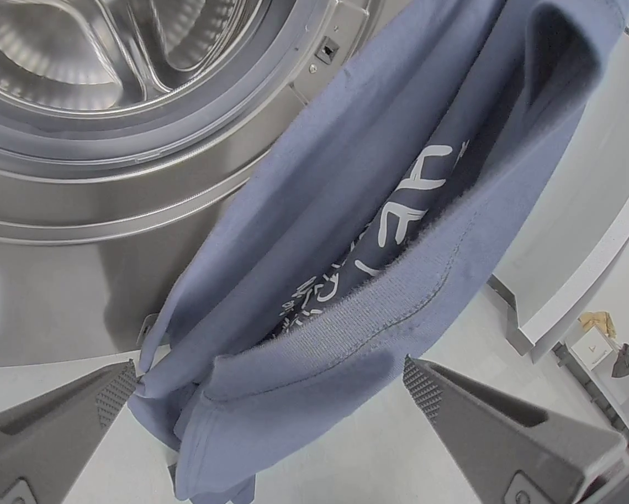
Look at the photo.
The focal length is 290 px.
How far back from the lens is the surface at x=236, y=66?
1) 210 millimetres
2) 342 millimetres
3) 129 millimetres
=> 1
Distance of the surface at x=142, y=42 from the lens?
1) 317 millimetres
2) 623 millimetres
3) 1225 millimetres
=> 1
What's the depth of the surface at x=132, y=142 in this frame?
1) 63 millimetres
2) 290 millimetres
3) 104 millimetres
4) 174 millimetres
=> 4
Tell me if the surface at x=116, y=130 is beyond 100 millimetres from the camera.
1) No
2) Yes
=> 2
what depth is the surface at x=38, y=344 at
1) 232 millimetres
2) 470 millimetres
=> 1
How far from the camera would you say the surface at x=53, y=135 is?
1) 134 millimetres
2) 273 millimetres
3) 66 millimetres
4) 556 millimetres
=> 1
The surface at x=264, y=87 — depth?
1) 216 millimetres
2) 119 millimetres
=> 1
need distance the surface at x=132, y=142 to the surface at x=236, y=66
1) 222 millimetres
2) 56 millimetres
3) 440 millimetres
4) 112 millimetres
=> 4
